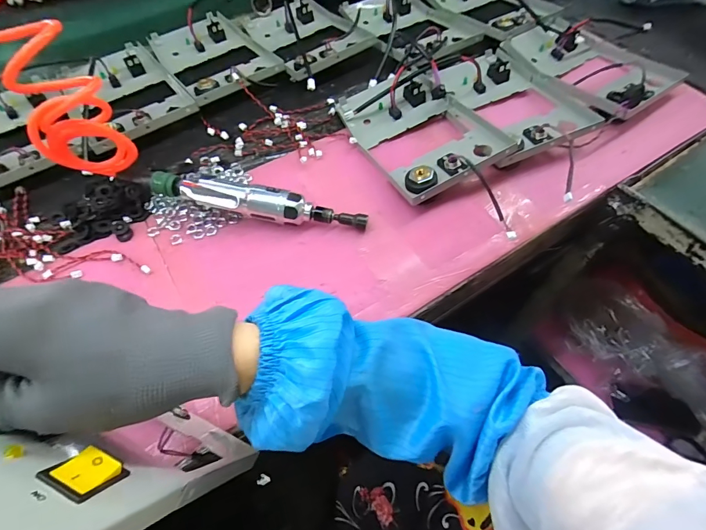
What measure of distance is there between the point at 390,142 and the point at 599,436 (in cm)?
42.0

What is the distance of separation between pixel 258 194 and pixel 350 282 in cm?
14.6

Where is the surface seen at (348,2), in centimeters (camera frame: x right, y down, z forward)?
(-0.8, -46.5, 68.4)

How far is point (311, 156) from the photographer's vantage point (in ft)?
1.707

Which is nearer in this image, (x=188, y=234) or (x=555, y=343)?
(x=188, y=234)

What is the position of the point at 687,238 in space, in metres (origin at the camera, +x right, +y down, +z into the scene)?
(0.384, -0.030, 0.443)

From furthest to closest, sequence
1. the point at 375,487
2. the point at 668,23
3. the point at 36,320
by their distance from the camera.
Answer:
the point at 668,23, the point at 375,487, the point at 36,320

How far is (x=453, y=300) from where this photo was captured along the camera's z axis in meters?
0.450

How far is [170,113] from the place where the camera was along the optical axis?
0.546 meters

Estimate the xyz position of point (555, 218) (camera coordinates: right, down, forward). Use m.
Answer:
(0.240, -0.055, 0.456)

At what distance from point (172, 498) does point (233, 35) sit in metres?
0.703

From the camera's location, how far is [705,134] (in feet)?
1.671

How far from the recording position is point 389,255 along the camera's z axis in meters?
0.442

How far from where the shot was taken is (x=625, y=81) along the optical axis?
0.551m

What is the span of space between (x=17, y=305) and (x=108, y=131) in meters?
0.307

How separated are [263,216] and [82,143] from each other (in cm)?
28.0

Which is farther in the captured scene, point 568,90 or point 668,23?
point 668,23

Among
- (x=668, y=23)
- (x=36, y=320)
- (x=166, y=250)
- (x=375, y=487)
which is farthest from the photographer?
(x=668, y=23)

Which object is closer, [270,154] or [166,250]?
[166,250]

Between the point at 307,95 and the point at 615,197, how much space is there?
450mm

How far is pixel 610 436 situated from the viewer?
8.77 inches

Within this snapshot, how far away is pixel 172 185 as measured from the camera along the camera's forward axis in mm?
452

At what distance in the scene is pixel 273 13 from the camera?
2.277 feet
